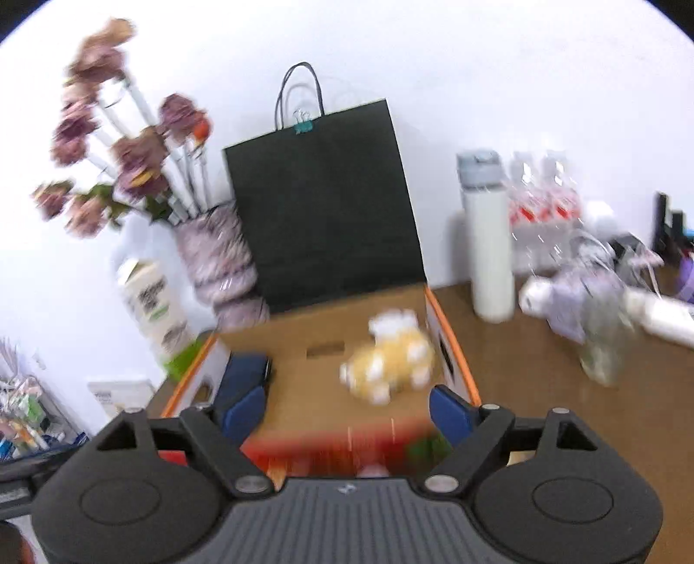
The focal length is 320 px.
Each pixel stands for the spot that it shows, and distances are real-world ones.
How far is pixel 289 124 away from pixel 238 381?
0.399m

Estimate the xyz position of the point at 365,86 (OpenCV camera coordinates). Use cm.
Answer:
(2.6, -35.3, 41.5)

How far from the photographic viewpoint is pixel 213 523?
42 millimetres

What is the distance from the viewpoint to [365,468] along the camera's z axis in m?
0.256

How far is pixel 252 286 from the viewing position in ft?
1.683

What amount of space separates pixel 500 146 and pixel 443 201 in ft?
0.461

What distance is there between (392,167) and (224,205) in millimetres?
268

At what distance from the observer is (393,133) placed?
1.150ft

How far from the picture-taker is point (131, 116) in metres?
0.444

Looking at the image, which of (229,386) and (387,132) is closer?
(387,132)

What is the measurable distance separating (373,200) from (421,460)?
1.031 ft

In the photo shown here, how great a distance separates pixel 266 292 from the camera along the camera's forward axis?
0.494 metres

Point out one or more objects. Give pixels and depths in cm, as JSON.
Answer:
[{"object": "white bottle", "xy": [487, 242], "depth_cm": 37.9}, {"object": "pouch", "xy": [243, 375], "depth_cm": 40.8}, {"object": "plush toy", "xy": [390, 360], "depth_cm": 33.8}]

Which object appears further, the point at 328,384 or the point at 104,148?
the point at 104,148

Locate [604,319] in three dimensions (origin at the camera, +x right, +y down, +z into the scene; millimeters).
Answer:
(255, 7, 248)

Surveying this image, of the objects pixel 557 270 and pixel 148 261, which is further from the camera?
pixel 557 270

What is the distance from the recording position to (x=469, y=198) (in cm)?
36.4

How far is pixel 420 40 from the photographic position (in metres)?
0.361
